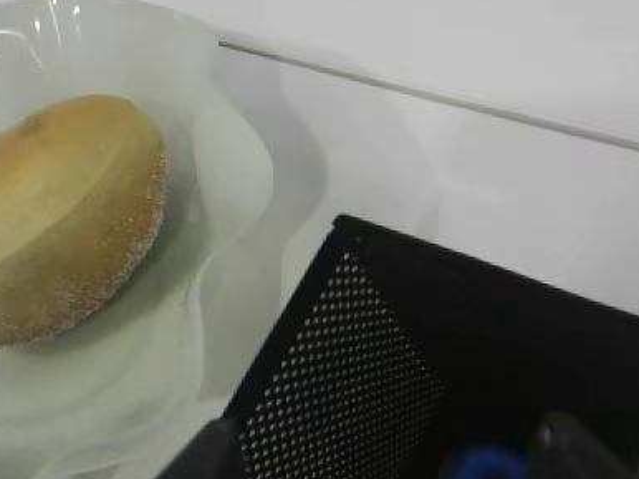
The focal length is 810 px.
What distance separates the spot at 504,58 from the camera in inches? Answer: 12.4 inches
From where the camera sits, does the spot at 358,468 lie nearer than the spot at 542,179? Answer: yes
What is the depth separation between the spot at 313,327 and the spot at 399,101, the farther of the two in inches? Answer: 6.1 inches
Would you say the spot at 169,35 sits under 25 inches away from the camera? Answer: yes
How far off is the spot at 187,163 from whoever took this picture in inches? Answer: 12.2 inches
